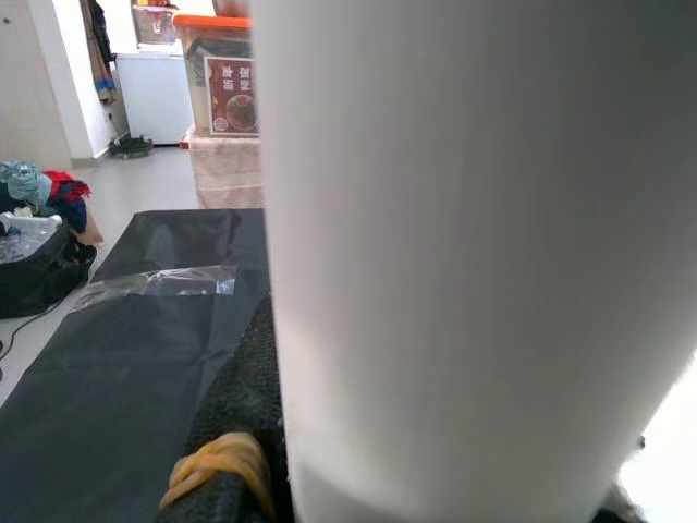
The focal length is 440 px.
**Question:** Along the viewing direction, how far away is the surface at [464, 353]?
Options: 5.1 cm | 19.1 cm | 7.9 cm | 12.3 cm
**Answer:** 5.1 cm

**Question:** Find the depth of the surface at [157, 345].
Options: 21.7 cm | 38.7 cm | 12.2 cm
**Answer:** 38.7 cm

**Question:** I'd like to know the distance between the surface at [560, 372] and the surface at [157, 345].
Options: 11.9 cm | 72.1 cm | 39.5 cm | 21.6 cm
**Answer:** 39.5 cm

